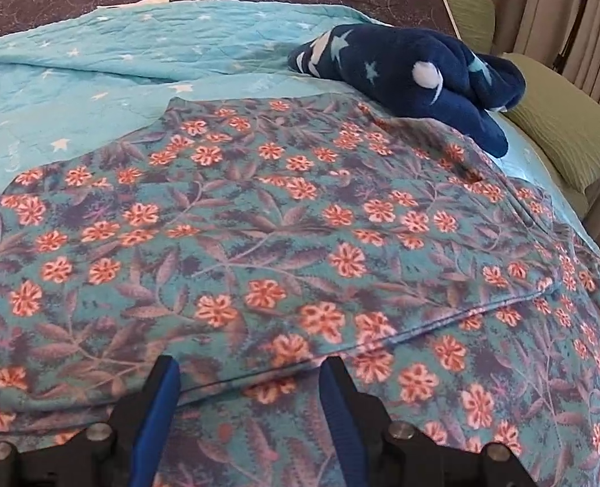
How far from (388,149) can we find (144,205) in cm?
18.9

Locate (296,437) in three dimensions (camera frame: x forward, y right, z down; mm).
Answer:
(105, 1, 66)

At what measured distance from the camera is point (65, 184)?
6.99 inches

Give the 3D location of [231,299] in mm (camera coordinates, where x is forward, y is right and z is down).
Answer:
(140, -28, 23)

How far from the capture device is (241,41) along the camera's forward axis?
562 mm

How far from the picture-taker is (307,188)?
20.6 centimetres

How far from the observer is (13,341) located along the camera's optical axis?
10.2 cm

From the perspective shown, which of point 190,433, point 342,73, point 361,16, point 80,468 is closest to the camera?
point 80,468

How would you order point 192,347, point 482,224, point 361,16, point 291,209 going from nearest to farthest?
point 192,347 < point 291,209 < point 482,224 < point 361,16

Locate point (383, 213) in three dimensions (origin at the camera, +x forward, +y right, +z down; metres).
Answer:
(0.201, 0.050, -0.018)

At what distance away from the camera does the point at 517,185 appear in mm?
293

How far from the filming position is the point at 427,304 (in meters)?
0.15

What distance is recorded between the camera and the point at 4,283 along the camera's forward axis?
11.8 centimetres

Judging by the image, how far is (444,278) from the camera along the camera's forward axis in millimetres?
171

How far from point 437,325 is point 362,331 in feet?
0.13

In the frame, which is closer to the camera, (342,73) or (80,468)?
(80,468)

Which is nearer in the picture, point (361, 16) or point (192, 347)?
point (192, 347)

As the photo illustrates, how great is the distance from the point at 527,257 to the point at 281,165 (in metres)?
0.18

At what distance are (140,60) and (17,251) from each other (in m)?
0.49

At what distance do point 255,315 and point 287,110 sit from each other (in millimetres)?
210

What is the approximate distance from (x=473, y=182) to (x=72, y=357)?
0.29 metres

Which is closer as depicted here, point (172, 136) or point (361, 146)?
point (172, 136)

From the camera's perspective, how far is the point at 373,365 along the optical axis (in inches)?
5.12
